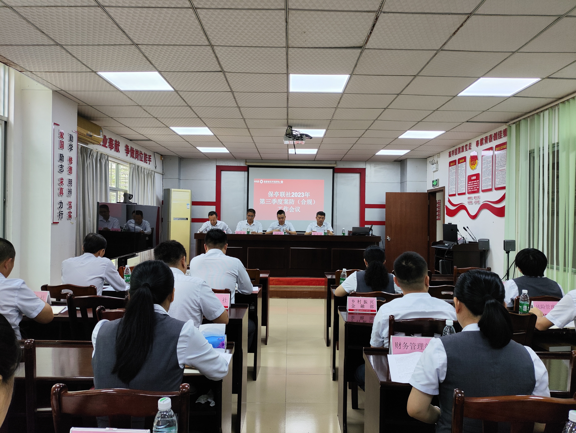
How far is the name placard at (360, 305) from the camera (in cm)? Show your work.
Endpoints: (347, 304), (376, 305)
Physical size ≈ 21.3 cm
Size in the image = √((376 − 347)² + (305 − 304)²) = 29 px
Focal length ≈ 400 px
Depth = focal length × physical size / size in the image = 400 × 21.3 / 29 = 293.8 cm
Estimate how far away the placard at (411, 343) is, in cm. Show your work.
Endpoints: (391, 336), (433, 337)
Physical size ≈ 20.2 cm
Size in the image = √((433 − 391)² + (337 − 336)²) = 42 px
Depth = focal length × physical size / size in the image = 400 × 20.2 / 42 = 192.4 cm
